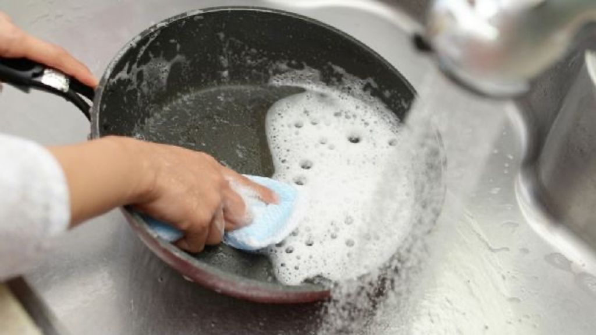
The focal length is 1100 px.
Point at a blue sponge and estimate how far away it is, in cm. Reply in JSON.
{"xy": [261, 223], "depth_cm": 89.5}
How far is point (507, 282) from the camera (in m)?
0.98
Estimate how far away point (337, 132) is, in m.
1.01
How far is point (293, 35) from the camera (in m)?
1.01
